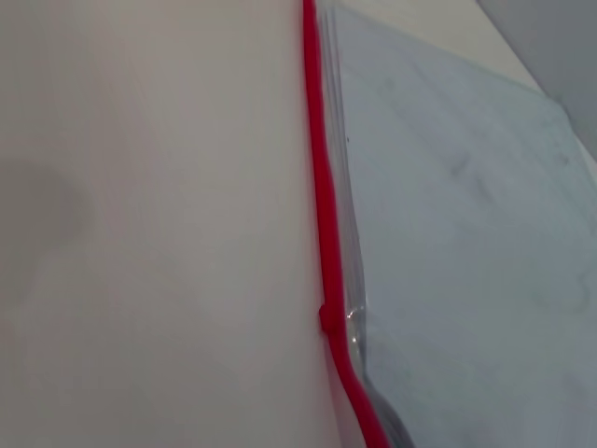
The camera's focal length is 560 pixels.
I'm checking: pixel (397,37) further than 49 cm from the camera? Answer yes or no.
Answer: No.
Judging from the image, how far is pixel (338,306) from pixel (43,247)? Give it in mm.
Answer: Estimated: 116 mm.
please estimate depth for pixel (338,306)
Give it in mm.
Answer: Roughly 240 mm.
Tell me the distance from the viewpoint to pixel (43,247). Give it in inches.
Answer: Pixel (43,247) sits about 7.6 in away.
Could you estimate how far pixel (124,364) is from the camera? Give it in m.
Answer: Looks like 0.186 m.
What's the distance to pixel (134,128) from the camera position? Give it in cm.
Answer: Depth: 23.4 cm.
